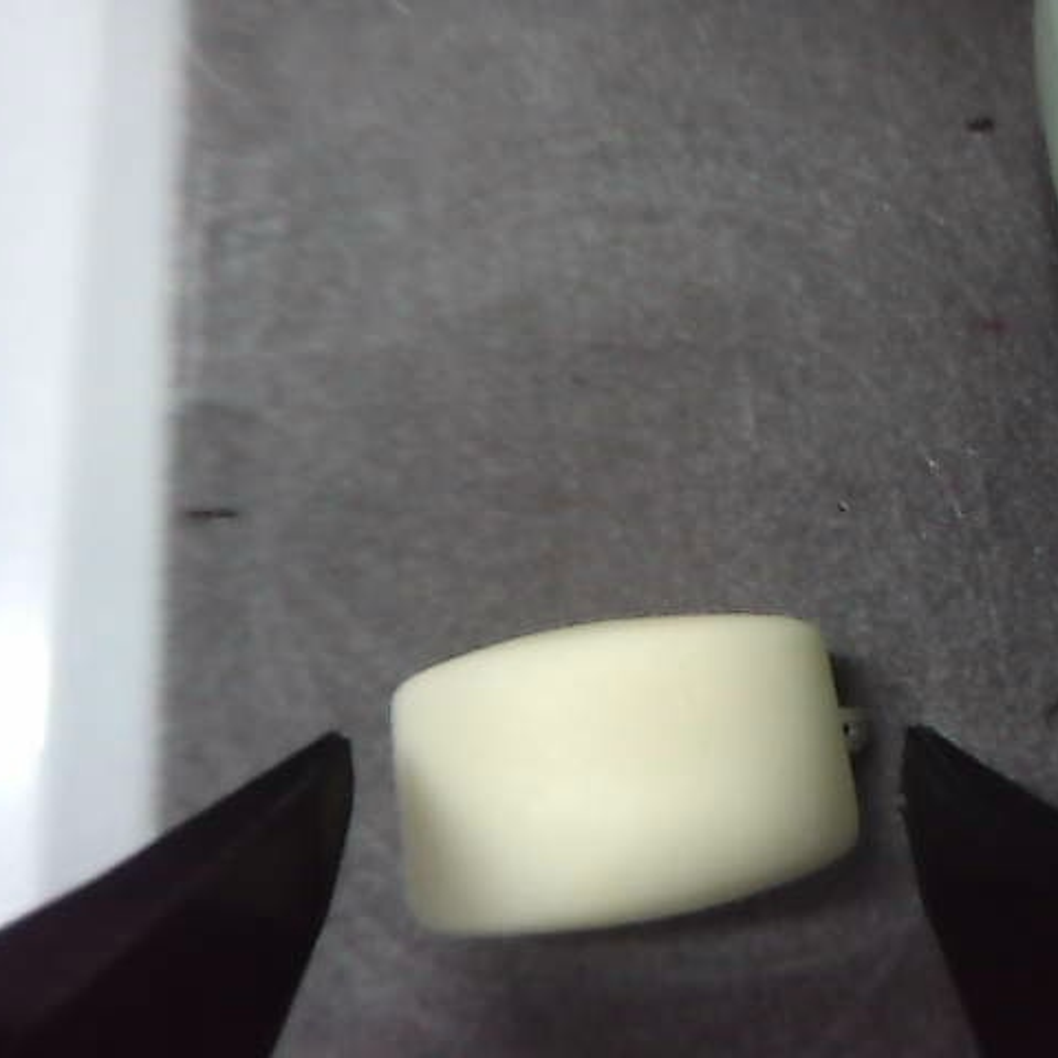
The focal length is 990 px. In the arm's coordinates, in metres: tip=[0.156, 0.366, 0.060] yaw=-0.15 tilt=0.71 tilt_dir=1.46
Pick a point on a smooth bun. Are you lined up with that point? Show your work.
Smooth bun: at (624, 768)
Where the gripper would land if lowered vertically: (634, 764)
Offset right in the picture: about -0.001 m
Offset up in the picture: about -0.001 m
Picture right, in the arm's axes = (cos(yaw), sin(yaw)) = (cos(-0.15), sin(-0.15)) = (0.989, -0.149)
Picture up, in the arm's axes = (-sin(yaw), cos(yaw)) = (0.149, 0.989)
Move = offset right * picture right + offset up * picture up = -0.001 * (0.989, -0.149) + (-0.001) * (0.149, 0.989) = (-0.001, -0.001) m
Target = tip + move = (0.156, 0.366) + (-0.001, -0.001) = (0.155, 0.365) m
Distance to move = sqrt((-0.001)^2 + (-0.001)^2) = 0.001 m
Lined up (within 0.02 m)? 0.001 < 0.02, so yes
